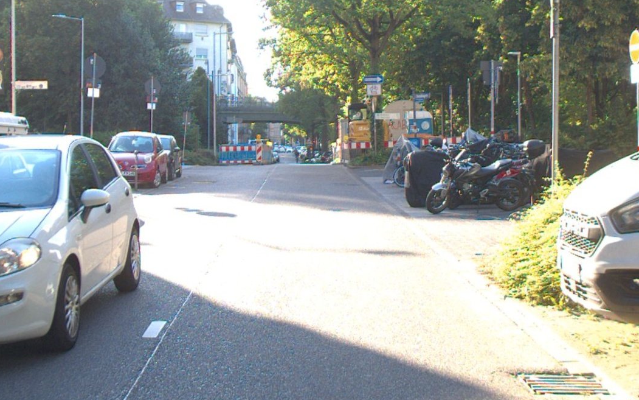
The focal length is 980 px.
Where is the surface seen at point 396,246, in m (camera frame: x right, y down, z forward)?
(1.03, 0.59, 13.23)

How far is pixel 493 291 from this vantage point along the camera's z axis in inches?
381

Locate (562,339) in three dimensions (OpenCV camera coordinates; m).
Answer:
(1.84, 1.00, 7.54)

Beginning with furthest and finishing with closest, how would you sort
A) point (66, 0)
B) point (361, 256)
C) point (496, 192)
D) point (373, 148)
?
point (66, 0), point (373, 148), point (496, 192), point (361, 256)

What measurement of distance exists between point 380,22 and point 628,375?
116 ft

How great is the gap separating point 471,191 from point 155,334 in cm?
1179

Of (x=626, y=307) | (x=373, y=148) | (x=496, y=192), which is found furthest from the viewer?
(x=373, y=148)

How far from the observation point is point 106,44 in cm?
5620

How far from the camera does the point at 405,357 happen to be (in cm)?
686

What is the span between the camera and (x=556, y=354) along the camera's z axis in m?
6.99

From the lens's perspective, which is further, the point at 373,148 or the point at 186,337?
the point at 373,148

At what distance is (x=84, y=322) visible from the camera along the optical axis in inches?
288

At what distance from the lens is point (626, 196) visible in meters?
6.67

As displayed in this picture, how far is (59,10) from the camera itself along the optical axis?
55973 millimetres

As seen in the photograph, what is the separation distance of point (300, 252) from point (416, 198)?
26.8 ft

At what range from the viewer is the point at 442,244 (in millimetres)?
13655

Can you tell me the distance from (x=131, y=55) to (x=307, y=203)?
39.2 meters

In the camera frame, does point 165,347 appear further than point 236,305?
No

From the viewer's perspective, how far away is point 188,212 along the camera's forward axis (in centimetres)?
1929

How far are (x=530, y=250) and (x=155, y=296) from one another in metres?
3.69

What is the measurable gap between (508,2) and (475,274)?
40468 millimetres

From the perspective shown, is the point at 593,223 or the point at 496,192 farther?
the point at 496,192

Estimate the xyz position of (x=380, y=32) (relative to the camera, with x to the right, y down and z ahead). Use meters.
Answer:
(2.78, -7.26, 44.30)
